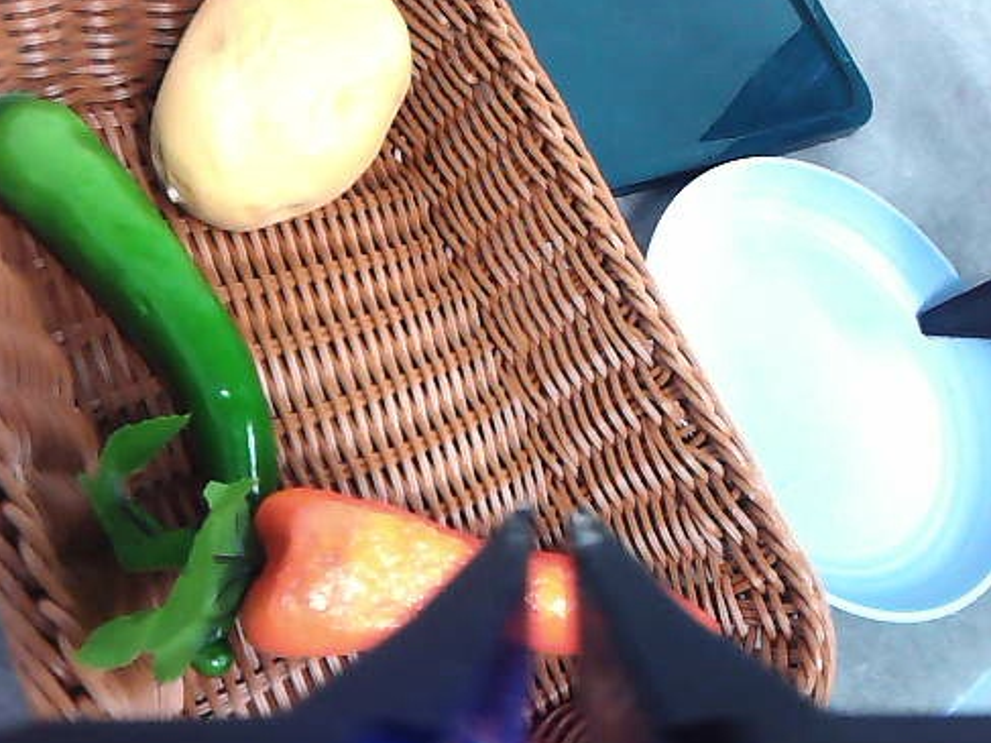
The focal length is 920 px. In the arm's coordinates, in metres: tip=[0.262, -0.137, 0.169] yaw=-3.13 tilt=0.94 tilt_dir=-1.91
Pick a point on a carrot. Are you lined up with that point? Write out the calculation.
Carrot: pixel (365, 575)
Spot straight below the gripper: (319, 695)
Error right in the picture: about -0.004 m
Error up in the picture: about 0.018 m
Picture right, in the arm's axes = (cos(yaw), sin(yaw)) = (cos(-3.13), sin(-3.13)) = (-1.000, -0.012)
Picture up, in the arm's axes = (-sin(yaw), cos(yaw)) = (0.012, -1.000)
Move = error right * picture right + error up * picture up = -0.004 * (-1.000, -0.012) + 0.018 * (0.012, -1.000) = (0.004, -0.018) m
Target = tip + move = (0.262, -0.137) + (0.004, -0.018) = (0.266, -0.155) m
Length of the move = sqrt(0.004^2 + (-0.018)^2) = 0.018 m
Lined up (within 0.02 m)? 0.018 < 0.02, so yes
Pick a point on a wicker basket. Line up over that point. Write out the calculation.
Wicker basket: pixel (499, 330)
Spot straight below the gripper: (319, 695)
Error right in the picture: about 0.045 m
Error up in the picture: about 0.119 m
Picture right, in the arm's axes = (cos(yaw), sin(yaw)) = (cos(-3.13), sin(-3.13)) = (-1.000, -0.012)
Picture up, in the arm's axes = (-sin(yaw), cos(yaw)) = (0.012, -1.000)
Move = error right * picture right + error up * picture up = 0.045 * (-1.000, -0.012) + 0.119 * (0.012, -1.000) = (-0.044, -0.120) m
Target = tip + move = (0.262, -0.137) + (-0.044, -0.120) = (0.218, -0.257) m
Length of the move = sqrt((-0.044)^2 + (-0.120)^2) = 0.128 m
Lined up already (within 0.02 m)? 0.128 >= 0.02, so no
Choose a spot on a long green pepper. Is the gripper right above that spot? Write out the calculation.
Long green pepper: pixel (121, 237)
Spot straight below the gripper: (319, 695)
Error right in the picture: about -0.073 m
Error up in the picture: about 0.105 m
Picture right, in the arm's axes = (cos(yaw), sin(yaw)) = (cos(-3.13), sin(-3.13)) = (-1.000, -0.012)
Picture up, in the arm's axes = (-sin(yaw), cos(yaw)) = (0.012, -1.000)
Move = error right * picture right + error up * picture up = -0.073 * (-1.000, -0.012) + 0.105 * (0.012, -1.000) = (0.074, -0.104) m
Target = tip + move = (0.262, -0.137) + (0.074, -0.104) = (0.336, -0.241) m
Length of the move = sqrt(0.074^2 + (-0.104)^2) = 0.128 m
Lined up (within 0.02 m)? 0.128 >= 0.02, so no
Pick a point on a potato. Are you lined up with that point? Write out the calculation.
Potato: pixel (283, 90)
Spot straight below the gripper: (319, 695)
Error right in the picture: about -0.041 m
Error up in the picture: about 0.144 m
Picture right, in the arm's axes = (cos(yaw), sin(yaw)) = (cos(-3.13), sin(-3.13)) = (-1.000, -0.012)
Picture up, in the arm's axes = (-sin(yaw), cos(yaw)) = (0.012, -1.000)
Move = error right * picture right + error up * picture up = -0.041 * (-1.000, -0.012) + 0.144 * (0.012, -1.000) = (0.043, -0.144) m
Target = tip + move = (0.262, -0.137) + (0.043, -0.144) = (0.305, -0.281) m
Length of the move = sqrt(0.043^2 + (-0.144)^2) = 0.150 m
Lined up (within 0.02 m)? 0.150 >= 0.02, so no
